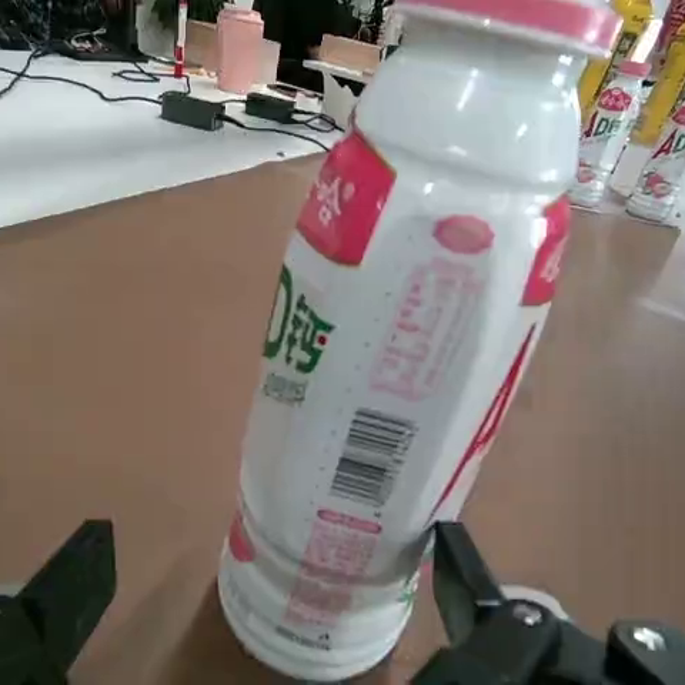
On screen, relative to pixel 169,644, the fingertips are higher.
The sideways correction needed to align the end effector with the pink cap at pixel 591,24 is 6 cm to the right.
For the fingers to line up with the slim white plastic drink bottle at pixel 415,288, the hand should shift 3 cm to the right.
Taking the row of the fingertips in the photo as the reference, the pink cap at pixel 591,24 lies above it.
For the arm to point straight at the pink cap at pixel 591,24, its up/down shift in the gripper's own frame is 11 cm up.
